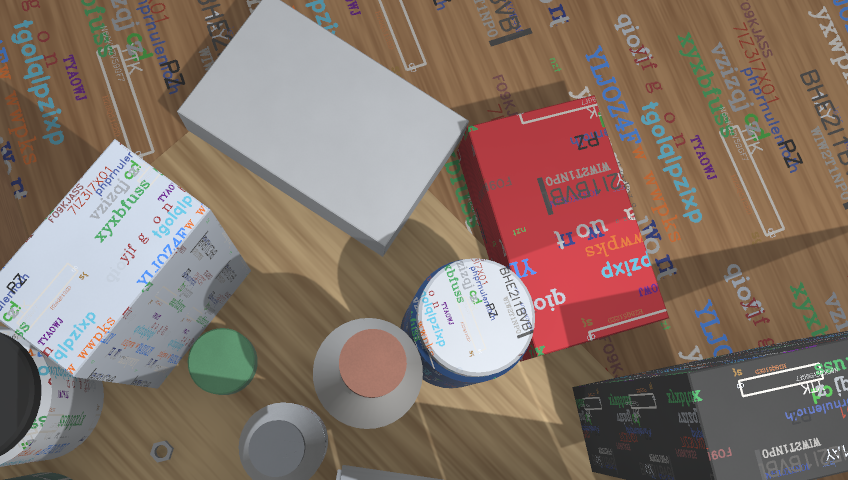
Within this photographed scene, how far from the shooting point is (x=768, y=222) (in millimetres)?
660

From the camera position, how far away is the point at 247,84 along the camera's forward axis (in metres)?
0.602

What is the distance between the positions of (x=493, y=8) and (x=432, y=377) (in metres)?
0.298

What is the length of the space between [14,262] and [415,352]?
0.207m

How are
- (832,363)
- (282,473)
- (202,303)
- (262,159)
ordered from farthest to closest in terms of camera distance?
1. (262,159)
2. (202,303)
3. (282,473)
4. (832,363)

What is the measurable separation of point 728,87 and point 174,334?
453 mm

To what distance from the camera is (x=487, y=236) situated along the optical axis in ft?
2.030

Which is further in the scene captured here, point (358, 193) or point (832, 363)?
point (358, 193)

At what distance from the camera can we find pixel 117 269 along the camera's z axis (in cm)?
42.4

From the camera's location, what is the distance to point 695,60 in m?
0.681

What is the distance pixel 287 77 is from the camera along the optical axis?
60.6 centimetres

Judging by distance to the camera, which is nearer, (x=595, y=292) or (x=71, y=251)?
(x=71, y=251)

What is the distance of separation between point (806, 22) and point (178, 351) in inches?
21.42

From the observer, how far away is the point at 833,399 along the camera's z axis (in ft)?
1.356

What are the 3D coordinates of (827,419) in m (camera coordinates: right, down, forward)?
(0.191, 0.085, 0.411)

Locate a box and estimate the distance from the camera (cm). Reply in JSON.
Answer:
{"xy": [323, 123], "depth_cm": 60.1}

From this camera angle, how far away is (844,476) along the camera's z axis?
62.6 centimetres

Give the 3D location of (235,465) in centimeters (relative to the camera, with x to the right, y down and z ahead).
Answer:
(-12.8, 15.3, 59.1)
